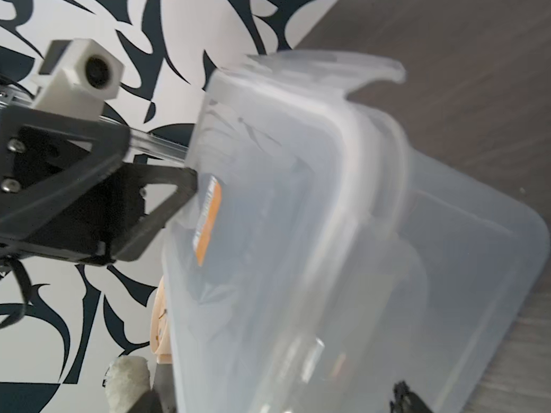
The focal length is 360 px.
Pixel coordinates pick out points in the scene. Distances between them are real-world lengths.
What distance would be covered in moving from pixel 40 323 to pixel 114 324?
0.412 feet

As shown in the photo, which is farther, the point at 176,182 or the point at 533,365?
the point at 176,182

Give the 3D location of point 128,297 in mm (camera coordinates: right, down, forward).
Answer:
(-304, 176, 756)

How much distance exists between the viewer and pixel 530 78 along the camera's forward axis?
16.5 cm

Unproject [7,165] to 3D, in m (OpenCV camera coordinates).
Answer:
(-0.131, -0.019, 0.180)

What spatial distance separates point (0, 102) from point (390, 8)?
738 millimetres

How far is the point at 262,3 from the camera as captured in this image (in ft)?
1.41

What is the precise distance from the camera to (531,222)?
14.3 cm

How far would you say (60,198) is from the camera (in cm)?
17.7

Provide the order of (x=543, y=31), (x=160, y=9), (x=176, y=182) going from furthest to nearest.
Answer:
1. (x=160, y=9)
2. (x=176, y=182)
3. (x=543, y=31)

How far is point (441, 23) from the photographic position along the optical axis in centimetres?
22.8

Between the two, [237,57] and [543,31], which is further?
[237,57]

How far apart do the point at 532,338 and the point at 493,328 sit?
0.046 ft

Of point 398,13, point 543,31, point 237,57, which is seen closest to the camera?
point 543,31

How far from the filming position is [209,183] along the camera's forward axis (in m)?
0.22

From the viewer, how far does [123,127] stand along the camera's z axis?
0.18 metres

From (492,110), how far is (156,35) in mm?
473

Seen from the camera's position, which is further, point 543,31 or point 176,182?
point 176,182

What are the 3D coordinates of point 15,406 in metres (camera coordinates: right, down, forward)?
(-0.453, 0.326, 0.641)

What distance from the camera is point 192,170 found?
0.764 ft

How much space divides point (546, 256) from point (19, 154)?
248 millimetres

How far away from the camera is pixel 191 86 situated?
0.61 metres
